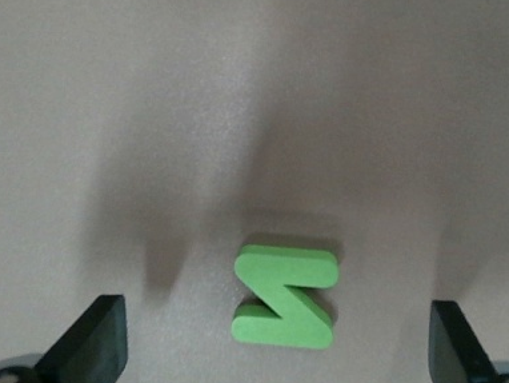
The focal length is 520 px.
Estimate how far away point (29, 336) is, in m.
0.171
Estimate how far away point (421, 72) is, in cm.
15.3
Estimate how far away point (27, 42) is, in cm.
15.6
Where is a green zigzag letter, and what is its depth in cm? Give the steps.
Pixel: (287, 296)
Opposite edges: (279, 346), (288, 248)
Size in pixels = sqrt((288 - 279)^2 + (346 - 248)^2) = 98 px
Actual size ≈ 3.2 cm
Distance = focal length * actual size / size in pixels = 520 * 3.2 / 98 = 17.0 cm
